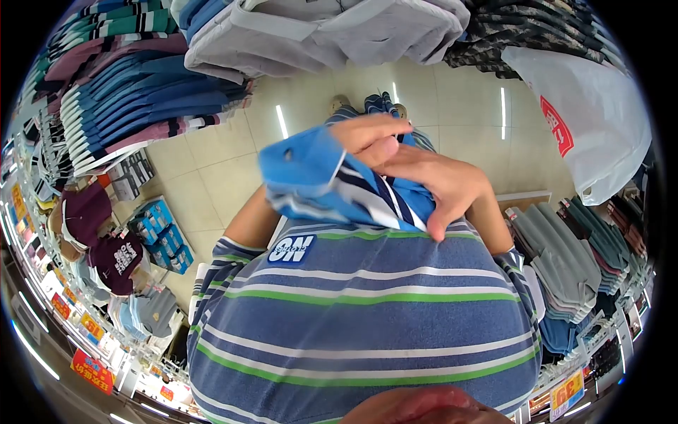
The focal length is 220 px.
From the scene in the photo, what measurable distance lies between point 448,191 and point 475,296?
11.9cm

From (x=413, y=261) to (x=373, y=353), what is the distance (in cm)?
8.8

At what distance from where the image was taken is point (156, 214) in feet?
5.538

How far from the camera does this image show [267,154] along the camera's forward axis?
0.211m

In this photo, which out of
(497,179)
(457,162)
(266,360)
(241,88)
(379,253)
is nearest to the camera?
(266,360)

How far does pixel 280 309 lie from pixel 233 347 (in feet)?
0.207

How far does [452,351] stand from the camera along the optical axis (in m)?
0.132

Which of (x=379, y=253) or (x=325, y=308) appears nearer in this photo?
(x=325, y=308)

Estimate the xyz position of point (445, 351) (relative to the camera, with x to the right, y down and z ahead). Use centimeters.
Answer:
(9.3, 10.9, 13.3)

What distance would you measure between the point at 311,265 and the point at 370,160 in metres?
0.124

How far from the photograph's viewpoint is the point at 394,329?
14.8 cm

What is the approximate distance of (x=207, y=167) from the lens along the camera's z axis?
1.509 m

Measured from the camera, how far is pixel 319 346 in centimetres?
14.7

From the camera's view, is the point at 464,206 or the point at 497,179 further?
the point at 497,179

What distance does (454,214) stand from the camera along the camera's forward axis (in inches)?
8.20

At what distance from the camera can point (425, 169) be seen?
23.2 cm

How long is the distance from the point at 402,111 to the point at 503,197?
1010 mm

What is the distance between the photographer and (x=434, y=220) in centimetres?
20.3

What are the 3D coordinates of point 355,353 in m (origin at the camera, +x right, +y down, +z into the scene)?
(0.019, 0.103, 0.141)

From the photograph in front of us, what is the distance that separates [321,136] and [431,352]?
0.721 feet

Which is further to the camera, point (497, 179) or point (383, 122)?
point (497, 179)

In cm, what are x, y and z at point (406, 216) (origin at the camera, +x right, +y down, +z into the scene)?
(7.5, -0.1, 20.5)

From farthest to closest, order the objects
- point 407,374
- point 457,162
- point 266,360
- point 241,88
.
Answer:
point 241,88 > point 457,162 > point 266,360 > point 407,374
